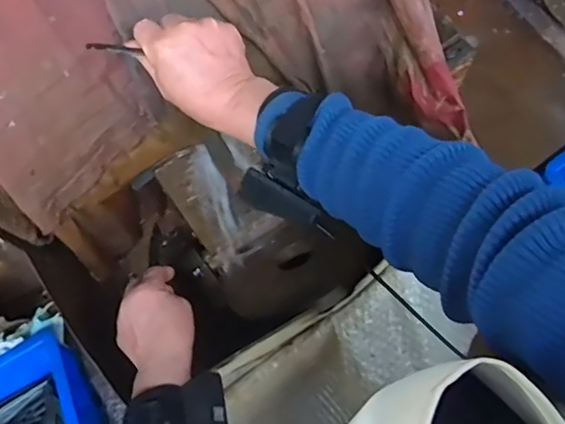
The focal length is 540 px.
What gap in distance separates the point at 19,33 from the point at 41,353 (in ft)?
1.26

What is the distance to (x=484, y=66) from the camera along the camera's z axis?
5.261 ft

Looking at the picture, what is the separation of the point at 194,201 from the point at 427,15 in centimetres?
34.8

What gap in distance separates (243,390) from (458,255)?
1.353 feet

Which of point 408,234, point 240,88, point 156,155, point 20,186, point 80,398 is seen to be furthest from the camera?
point 80,398

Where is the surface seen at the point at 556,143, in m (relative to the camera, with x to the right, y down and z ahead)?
(0.809, -0.208, 1.579)

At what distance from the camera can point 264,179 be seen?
1.414 ft

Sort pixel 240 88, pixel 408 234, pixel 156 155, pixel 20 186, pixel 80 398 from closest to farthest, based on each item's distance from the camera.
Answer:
pixel 408 234 < pixel 240 88 < pixel 20 186 < pixel 156 155 < pixel 80 398

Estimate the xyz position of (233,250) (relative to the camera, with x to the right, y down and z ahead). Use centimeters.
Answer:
(-6.5, 4.9, 72.0)

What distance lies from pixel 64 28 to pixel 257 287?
396mm

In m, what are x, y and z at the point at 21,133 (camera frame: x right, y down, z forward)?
(-0.240, -0.074, 0.493)

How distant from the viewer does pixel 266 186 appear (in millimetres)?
432

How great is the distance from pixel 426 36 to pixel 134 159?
0.34 m

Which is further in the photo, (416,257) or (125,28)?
(125,28)

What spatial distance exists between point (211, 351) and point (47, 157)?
380 millimetres

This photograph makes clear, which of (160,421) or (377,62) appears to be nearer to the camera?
(160,421)

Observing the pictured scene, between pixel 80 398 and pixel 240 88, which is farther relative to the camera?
pixel 80 398

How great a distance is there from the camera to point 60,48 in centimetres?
47.7

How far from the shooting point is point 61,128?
506 mm

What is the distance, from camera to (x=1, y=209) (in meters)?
0.61

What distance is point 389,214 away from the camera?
0.35 meters

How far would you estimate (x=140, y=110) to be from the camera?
0.53 meters

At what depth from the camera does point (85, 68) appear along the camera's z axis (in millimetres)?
489
